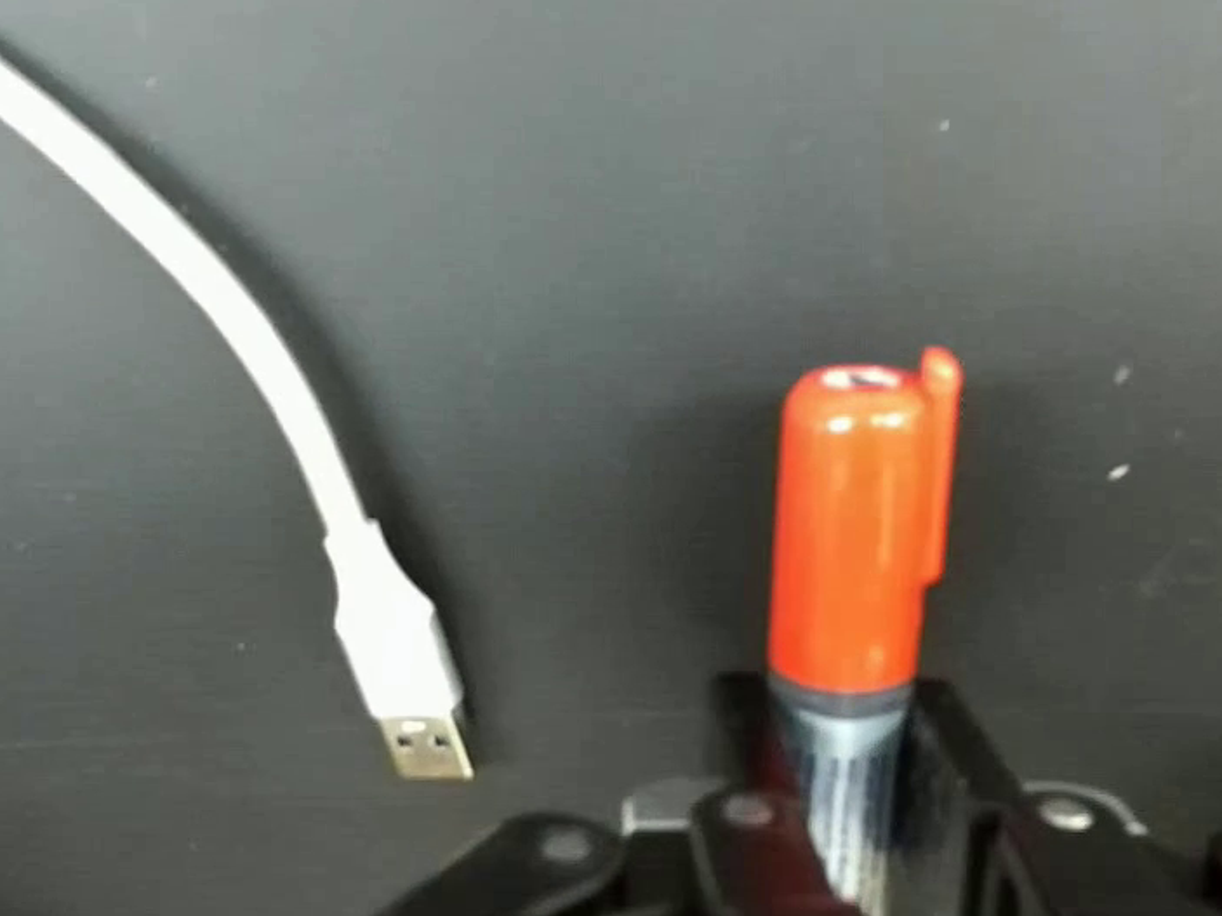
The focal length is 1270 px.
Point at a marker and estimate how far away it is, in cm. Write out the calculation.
Position in the image: (871, 418)
Edges: (771, 623), (918, 638)
Size in pixels = sqrt((918 - 771)^2 + (638 - 623)^2) = 148 px
True size: about 1.8 cm
Distance = focal length * true size / size in pixels = 1270 * 1.8 / 148 = 15.4 cm
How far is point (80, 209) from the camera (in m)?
0.158
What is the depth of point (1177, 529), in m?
0.175
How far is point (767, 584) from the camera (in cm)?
17.9
